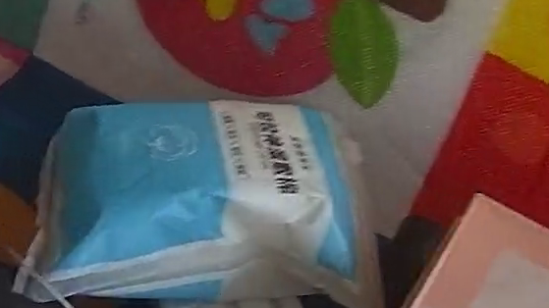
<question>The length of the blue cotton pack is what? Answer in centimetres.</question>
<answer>11.2 centimetres.</answer>
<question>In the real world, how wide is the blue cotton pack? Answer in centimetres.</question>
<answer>6.8 centimetres.</answer>
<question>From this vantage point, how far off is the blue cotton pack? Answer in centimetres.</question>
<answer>22.8 centimetres.</answer>
